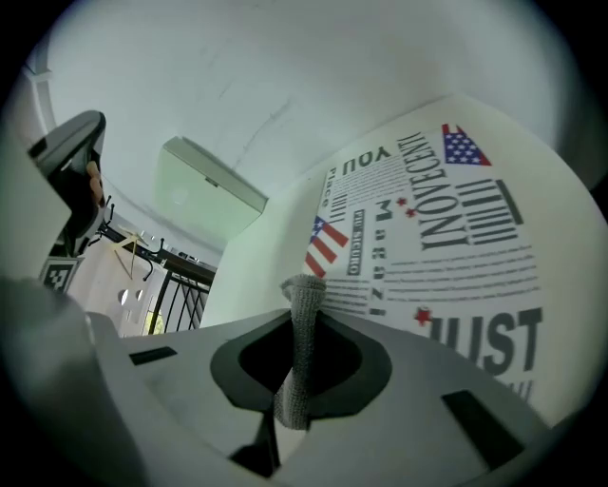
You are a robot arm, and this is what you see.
Quick one: depth of the point at (407, 181)? -> 10.4 cm
In this picture, how far from the camera is the cloth? If something is missing from the image, reply 'unknown'. -> 8.1 cm
